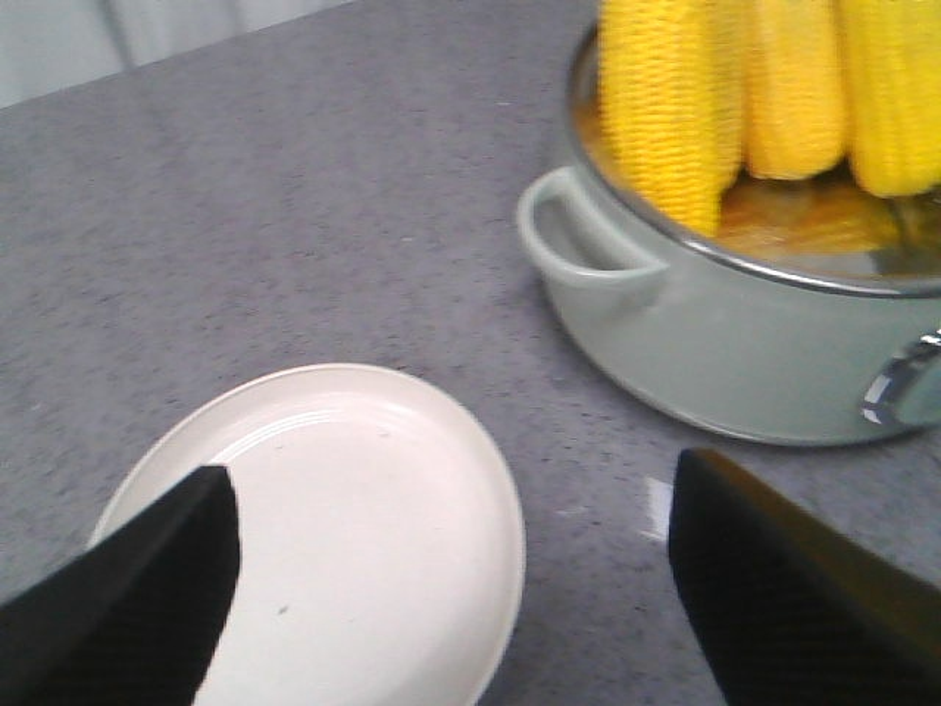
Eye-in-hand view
Q: closer to the fingertips — the corn at column 796, row 99 or the pot at column 804, row 349?
A: the pot
Q: In image terms, is the needed movement of the white plate at column 380, row 587 to the left or to the right to align it with the gripper?
A: right
Q: do the fingertips undershoot the white plate at column 380, row 587 when the gripper goes 6.4 centimetres forward?
A: yes
Q: With respect to the picture, does the pot at column 804, row 349 head down or up to reach the white plate at column 380, row 587?
A: down
